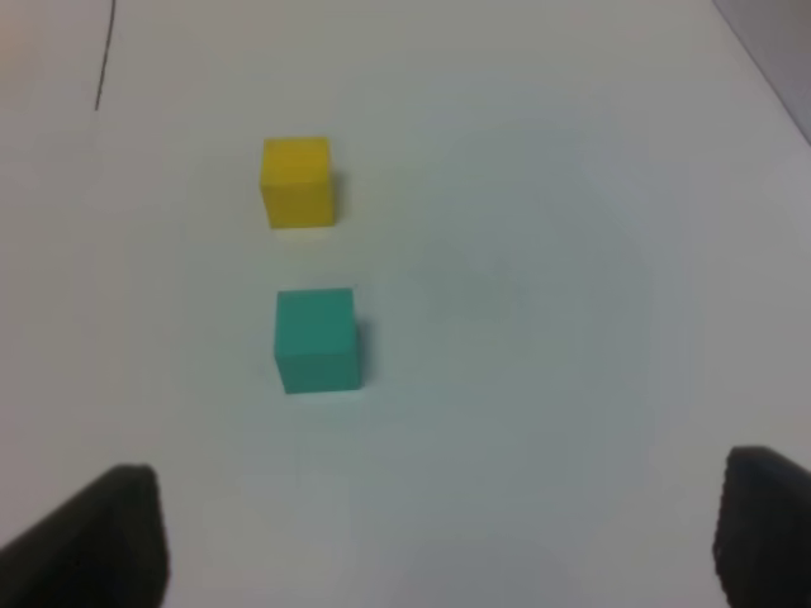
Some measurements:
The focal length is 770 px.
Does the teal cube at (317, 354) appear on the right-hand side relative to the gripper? no
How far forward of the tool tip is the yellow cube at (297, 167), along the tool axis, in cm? 35.2
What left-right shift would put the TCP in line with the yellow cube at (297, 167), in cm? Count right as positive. -5.7
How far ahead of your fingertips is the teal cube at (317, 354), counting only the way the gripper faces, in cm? 23.6
